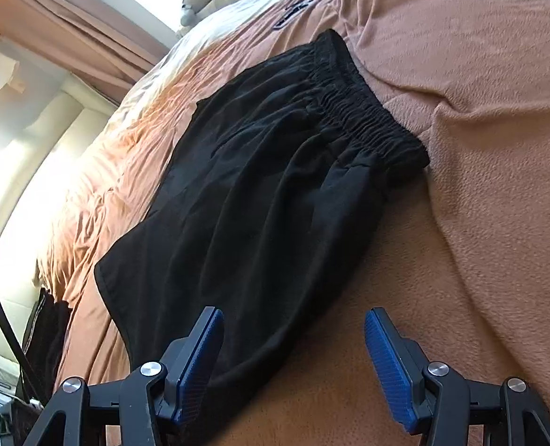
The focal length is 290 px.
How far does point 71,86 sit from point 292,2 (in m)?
1.650

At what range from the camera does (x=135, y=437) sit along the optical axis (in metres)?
0.051

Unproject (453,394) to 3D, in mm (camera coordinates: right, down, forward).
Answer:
(44, 42, 56)

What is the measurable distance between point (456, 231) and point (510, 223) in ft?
0.093

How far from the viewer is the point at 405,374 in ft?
0.227

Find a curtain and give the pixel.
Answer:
[77, 11]

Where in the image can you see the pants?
(260, 213)

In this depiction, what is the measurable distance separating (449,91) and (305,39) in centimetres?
25.9

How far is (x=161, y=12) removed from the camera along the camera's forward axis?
3.806 feet

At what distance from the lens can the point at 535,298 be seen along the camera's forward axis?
0.278 ft

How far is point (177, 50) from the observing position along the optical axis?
1040 mm

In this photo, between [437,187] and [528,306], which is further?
[437,187]

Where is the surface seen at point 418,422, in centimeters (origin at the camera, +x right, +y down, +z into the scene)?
(3.4, 4.8, 5.5)

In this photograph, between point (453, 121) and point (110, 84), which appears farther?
point (110, 84)

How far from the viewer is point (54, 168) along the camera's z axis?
1.186m

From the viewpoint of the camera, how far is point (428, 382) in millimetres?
64

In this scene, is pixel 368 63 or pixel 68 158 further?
pixel 68 158

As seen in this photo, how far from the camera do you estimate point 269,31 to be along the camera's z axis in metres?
0.471

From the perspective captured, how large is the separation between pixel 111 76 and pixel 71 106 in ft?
1.045
